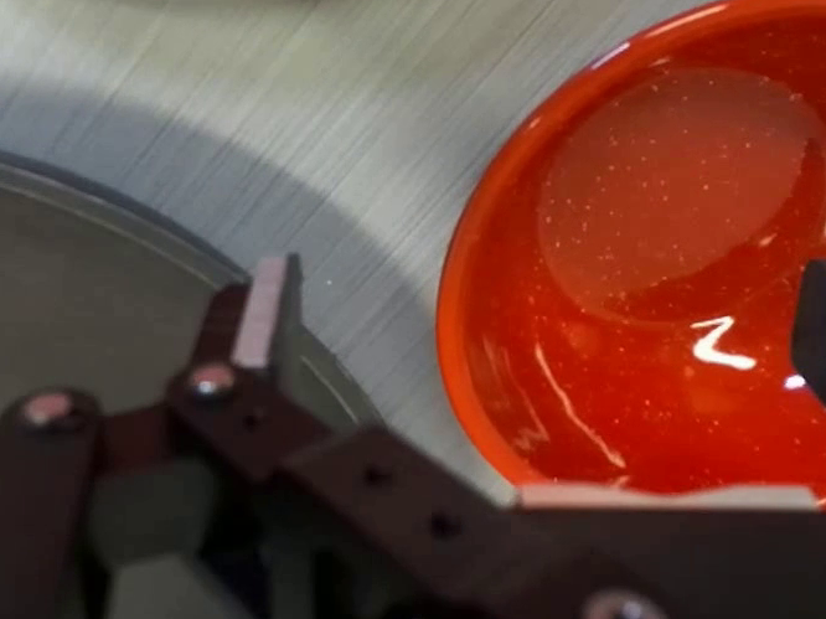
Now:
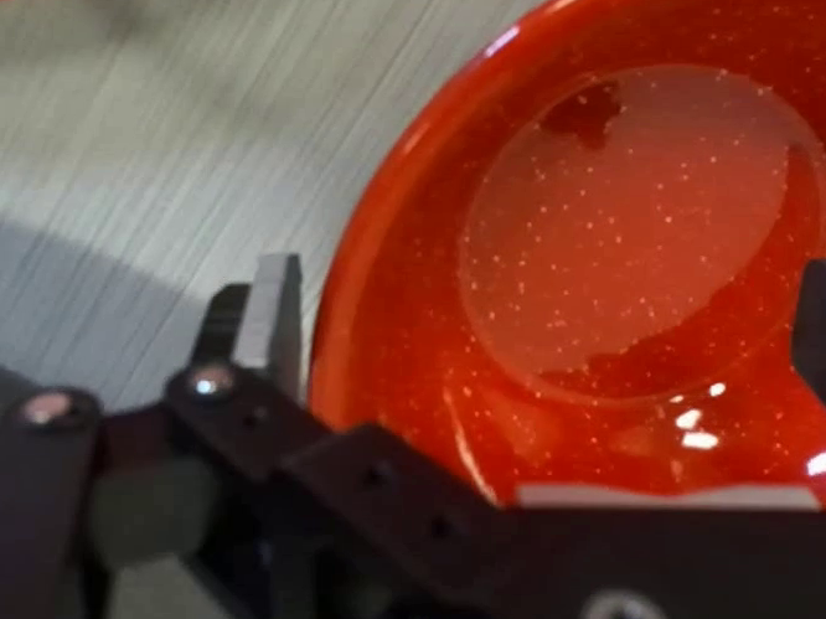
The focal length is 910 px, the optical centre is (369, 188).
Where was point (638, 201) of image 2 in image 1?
[684, 170]
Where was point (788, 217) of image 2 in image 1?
[798, 196]
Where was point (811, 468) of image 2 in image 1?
[785, 386]
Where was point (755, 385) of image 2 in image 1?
[752, 322]
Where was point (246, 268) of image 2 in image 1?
[379, 186]
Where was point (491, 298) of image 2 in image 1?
[560, 231]
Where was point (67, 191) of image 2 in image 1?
[254, 110]
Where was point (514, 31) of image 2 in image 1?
[629, 42]
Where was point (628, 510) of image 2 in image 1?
on the gripper
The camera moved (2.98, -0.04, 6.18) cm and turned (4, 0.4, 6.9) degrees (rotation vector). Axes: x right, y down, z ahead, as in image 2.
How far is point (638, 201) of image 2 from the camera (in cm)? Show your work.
In image 1: (684, 170)
Lens distortion: small
Corrected for the turn = (684, 170) rotated by (-4, -0.4, -6.9) degrees = (676, 196)
Disparity in x = 676 - 638 = 38 px
Pixels from centre = 676 - 369 = 307 px
Depth = (focal length * move right - pixels from centre * move ahead) / disparity = (910 * 2.98 - 307 * 6.18) / 38 = (2711.8 - 1897.26) / 38 = 814.54 / 38 = 21.4 cm
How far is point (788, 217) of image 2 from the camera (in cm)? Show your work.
In image 1: (798, 196)
Lens distortion: small
Corrected for the turn = (798, 196) rotated by (-4, -0.4, -6.9) degrees = (792, 208)
Disparity in y = 208 - 217 = -9 px, too small to triangulate
Depth by eye ≈ 21.9 cm
